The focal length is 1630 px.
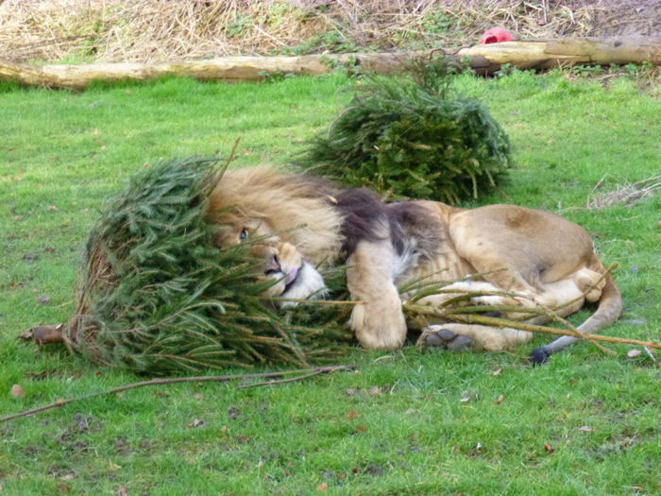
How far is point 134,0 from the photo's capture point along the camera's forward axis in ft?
104

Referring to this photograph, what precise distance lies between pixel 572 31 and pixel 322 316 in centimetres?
1687

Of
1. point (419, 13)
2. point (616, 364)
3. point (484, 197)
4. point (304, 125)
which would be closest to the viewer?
point (616, 364)

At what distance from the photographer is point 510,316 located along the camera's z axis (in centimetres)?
1012

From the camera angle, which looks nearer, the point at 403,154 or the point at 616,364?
the point at 616,364

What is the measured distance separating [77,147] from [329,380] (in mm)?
13039

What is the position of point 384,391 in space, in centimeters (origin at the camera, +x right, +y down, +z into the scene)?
(29, 77, 880)

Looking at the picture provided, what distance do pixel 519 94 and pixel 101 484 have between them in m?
16.9

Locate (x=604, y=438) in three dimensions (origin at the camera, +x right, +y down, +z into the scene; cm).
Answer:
(125, 87, 746)

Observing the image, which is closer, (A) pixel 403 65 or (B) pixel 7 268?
(B) pixel 7 268

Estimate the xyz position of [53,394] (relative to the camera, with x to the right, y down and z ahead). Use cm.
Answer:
(-150, 79, 882)

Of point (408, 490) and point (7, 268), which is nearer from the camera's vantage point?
point (408, 490)

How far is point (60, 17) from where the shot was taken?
32.2 metres

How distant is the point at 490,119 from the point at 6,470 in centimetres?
933

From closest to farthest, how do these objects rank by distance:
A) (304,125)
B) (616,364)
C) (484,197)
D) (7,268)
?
1. (616,364)
2. (7,268)
3. (484,197)
4. (304,125)

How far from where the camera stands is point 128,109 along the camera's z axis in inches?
941

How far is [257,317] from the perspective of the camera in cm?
897

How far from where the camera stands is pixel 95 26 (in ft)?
102

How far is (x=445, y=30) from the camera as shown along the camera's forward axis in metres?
27.1

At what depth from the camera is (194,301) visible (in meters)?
8.84

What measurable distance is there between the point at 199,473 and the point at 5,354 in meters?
3.09

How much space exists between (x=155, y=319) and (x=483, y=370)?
1845mm

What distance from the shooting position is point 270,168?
416 inches
